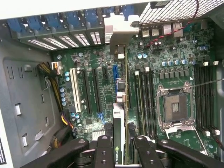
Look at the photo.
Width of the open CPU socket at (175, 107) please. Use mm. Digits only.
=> 78
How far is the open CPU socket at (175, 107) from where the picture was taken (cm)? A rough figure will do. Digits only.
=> 29
